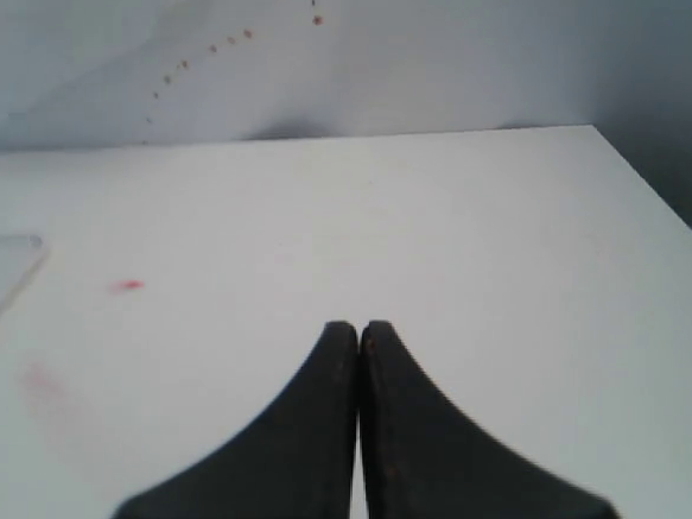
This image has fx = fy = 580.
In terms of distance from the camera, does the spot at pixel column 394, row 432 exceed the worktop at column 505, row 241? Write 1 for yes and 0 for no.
0
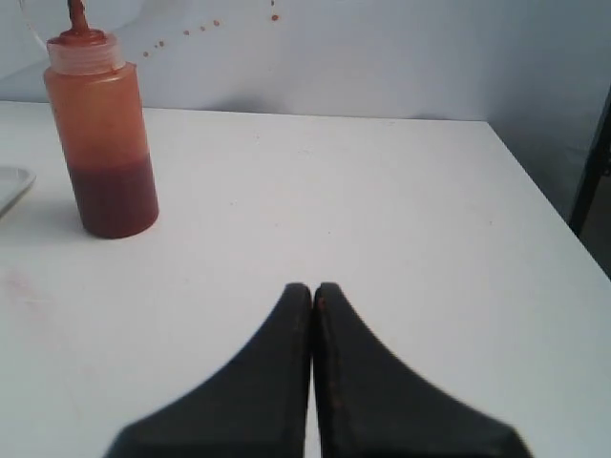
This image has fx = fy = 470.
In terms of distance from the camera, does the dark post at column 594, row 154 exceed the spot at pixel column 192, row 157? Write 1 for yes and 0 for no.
1
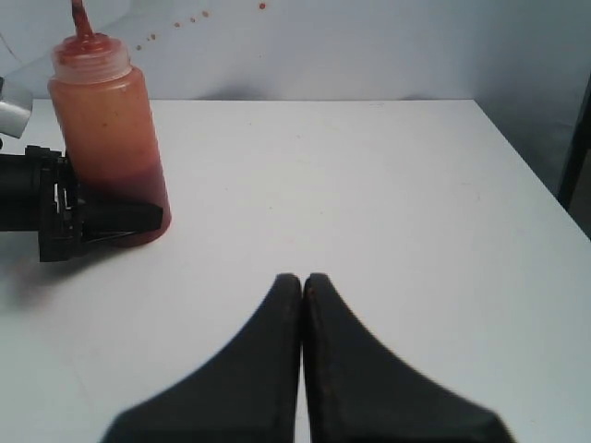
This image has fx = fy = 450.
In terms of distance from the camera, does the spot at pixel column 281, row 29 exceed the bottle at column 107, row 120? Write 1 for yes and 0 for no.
1
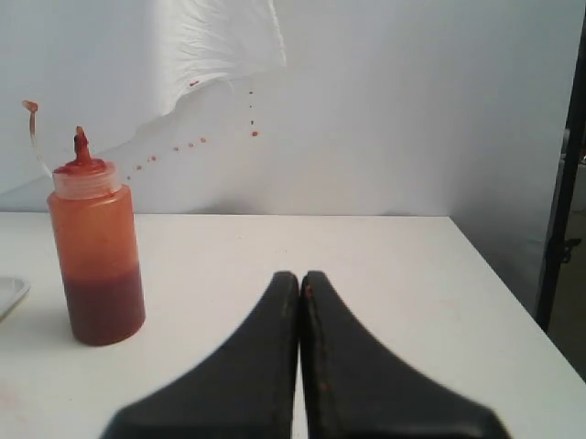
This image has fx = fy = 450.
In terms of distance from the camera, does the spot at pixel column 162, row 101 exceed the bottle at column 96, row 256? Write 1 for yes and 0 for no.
1
